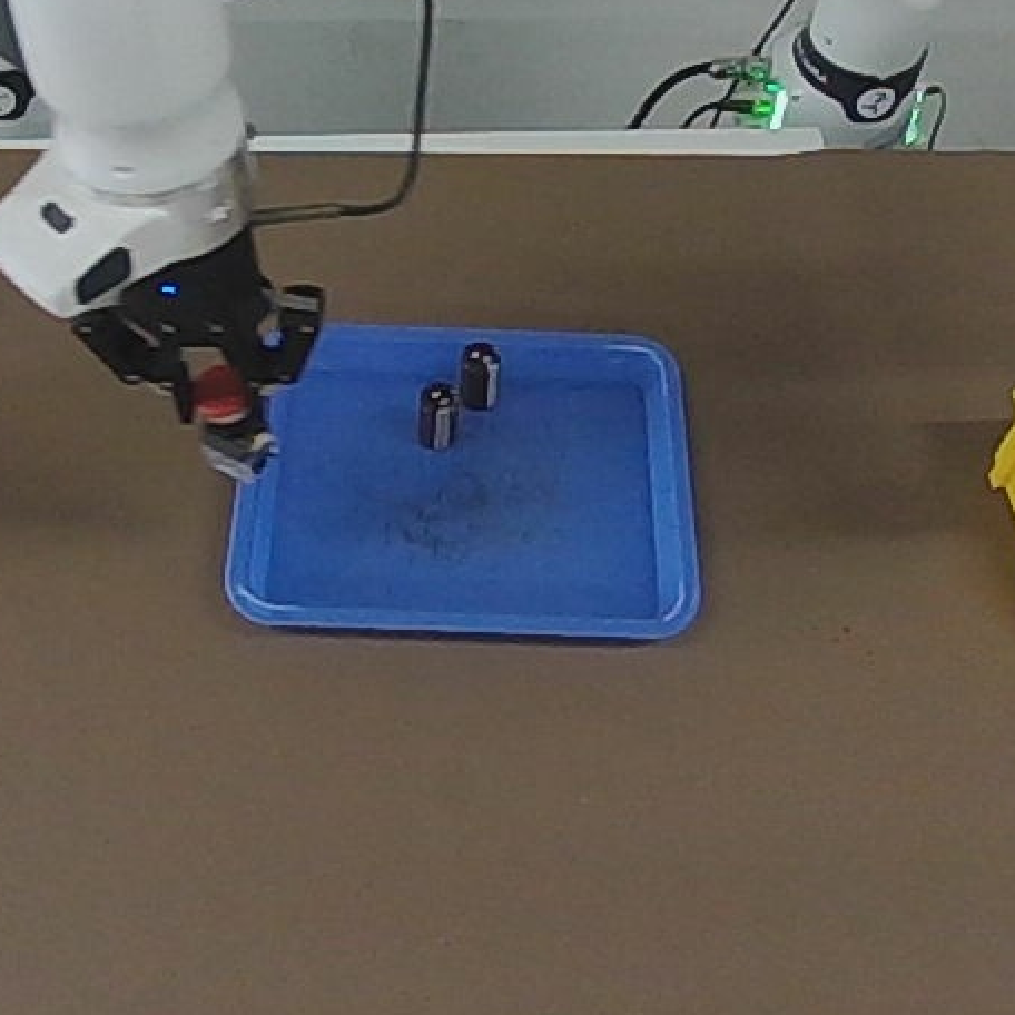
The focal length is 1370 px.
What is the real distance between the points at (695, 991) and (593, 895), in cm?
8.1
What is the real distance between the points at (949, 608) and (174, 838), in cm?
56.2
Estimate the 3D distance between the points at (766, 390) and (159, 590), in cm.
50.2
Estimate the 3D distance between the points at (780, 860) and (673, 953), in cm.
9.5
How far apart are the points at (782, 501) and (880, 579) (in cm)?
9.1
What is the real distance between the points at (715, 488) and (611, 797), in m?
0.261
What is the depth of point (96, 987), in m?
0.825
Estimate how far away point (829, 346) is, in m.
1.121
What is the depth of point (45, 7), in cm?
53.5
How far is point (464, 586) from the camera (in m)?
0.988
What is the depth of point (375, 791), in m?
0.899
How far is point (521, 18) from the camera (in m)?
1.900
